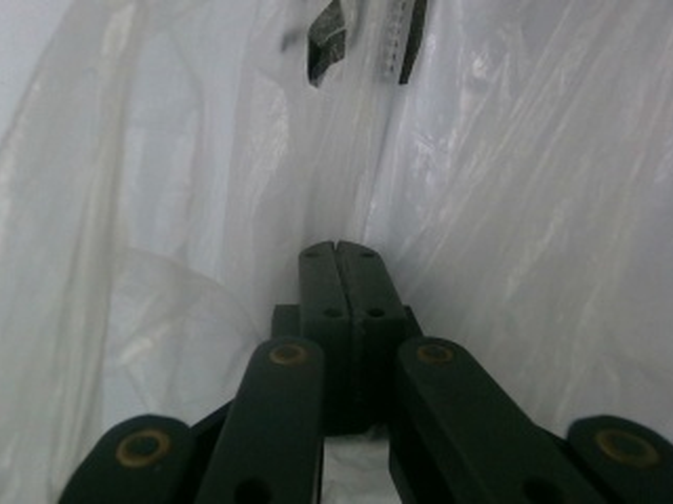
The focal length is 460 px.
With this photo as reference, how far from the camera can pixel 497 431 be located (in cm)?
5.8

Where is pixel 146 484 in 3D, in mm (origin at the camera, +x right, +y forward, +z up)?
(-22, 51, -27)

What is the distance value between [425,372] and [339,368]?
0.02 meters

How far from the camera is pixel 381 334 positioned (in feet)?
0.26

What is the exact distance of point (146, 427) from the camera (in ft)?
0.19

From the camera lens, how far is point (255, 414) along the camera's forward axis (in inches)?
2.37

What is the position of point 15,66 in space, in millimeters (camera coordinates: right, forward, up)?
(-92, 122, 54)

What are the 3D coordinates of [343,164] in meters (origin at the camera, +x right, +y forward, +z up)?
(0.002, 0.119, 0.023)

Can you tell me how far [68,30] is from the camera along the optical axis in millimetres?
105

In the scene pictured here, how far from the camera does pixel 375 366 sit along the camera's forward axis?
0.265ft

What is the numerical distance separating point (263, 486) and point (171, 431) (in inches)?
0.63

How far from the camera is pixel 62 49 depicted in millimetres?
107

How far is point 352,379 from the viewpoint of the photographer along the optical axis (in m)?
0.08

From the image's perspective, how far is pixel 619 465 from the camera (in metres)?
0.06
